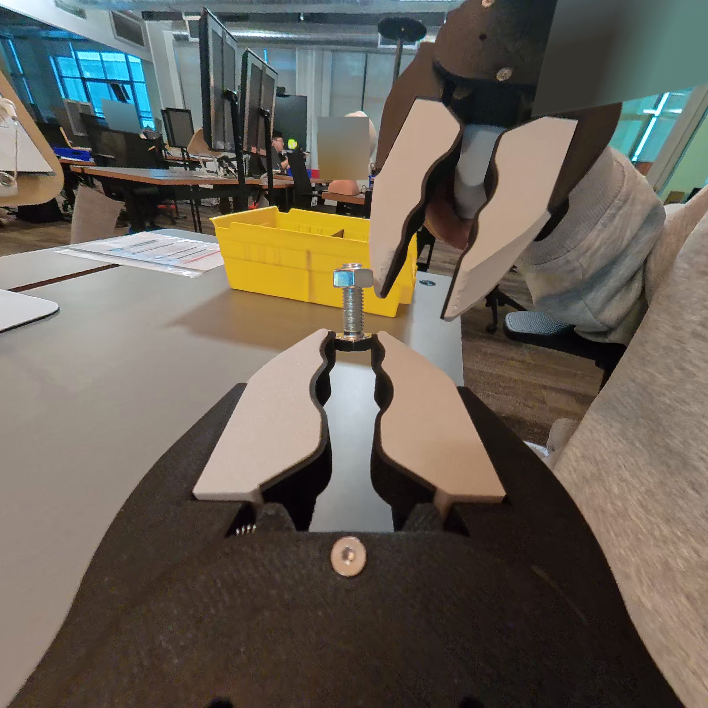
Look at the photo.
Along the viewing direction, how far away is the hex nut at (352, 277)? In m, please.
~0.121 m
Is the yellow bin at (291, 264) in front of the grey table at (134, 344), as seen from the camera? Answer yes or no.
no
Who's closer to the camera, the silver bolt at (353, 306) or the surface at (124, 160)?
the silver bolt at (353, 306)
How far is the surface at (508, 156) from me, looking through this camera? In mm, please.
~123 mm
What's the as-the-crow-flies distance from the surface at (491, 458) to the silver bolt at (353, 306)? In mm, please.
~79 mm
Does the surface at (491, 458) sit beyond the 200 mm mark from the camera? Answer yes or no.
no
